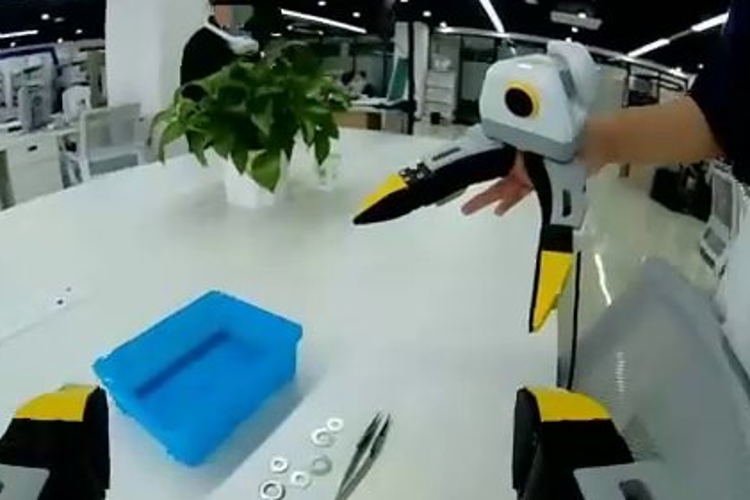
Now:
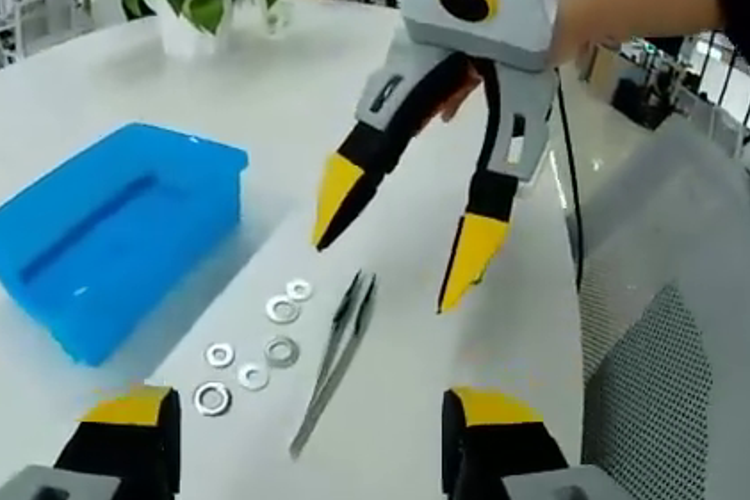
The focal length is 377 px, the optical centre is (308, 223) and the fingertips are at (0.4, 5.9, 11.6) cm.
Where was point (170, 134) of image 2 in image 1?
[242, 304]
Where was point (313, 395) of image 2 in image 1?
[339, 491]
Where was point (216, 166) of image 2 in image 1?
[278, 335]
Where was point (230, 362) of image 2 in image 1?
[285, 469]
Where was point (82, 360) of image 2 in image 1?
[182, 461]
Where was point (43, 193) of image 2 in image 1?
[151, 338]
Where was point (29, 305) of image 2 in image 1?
[141, 416]
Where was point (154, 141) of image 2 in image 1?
[230, 308]
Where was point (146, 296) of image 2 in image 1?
[229, 423]
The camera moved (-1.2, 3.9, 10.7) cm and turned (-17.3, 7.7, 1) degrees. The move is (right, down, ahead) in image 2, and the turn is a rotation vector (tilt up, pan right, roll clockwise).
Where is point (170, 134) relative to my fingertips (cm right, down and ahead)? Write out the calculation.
Match in image 1: (242, 304)
Lens distortion: too large to triangulate
Estimated depth ≈ 26.8 cm
Right of the camera ≈ -10.6 cm
Down from the camera ≈ -6.8 cm
From the fingertips = (right, down, depth) - fingertips = (-10.6, -6.8, 26.8) - (0.4, 5.9, 11.6) = (-11.0, -12.7, 15.2) cm
If I closed now, would that point be between the fingertips? no
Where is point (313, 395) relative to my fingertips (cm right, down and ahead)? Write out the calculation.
Match in image 1: (339, 491)
Lens distortion: too large to triangulate
Estimated depth ≈ 17.2 cm
Right of the camera ≈ 0.2 cm
Down from the camera ≈ 8.5 cm
From the fingertips = (right, down, depth) - fingertips = (0.2, 8.5, 17.2) - (0.4, 5.9, 11.6) = (-0.2, 2.6, 5.6) cm
If I closed now, would that point be between the fingertips? no
